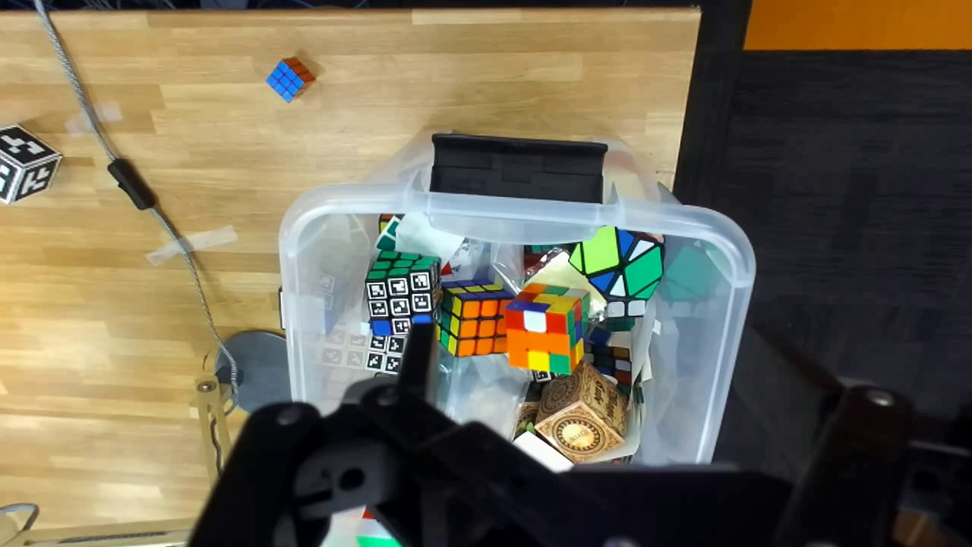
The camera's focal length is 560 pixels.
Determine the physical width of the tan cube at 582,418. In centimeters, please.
8.3 centimeters.
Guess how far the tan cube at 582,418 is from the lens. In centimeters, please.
49.1 centimeters.
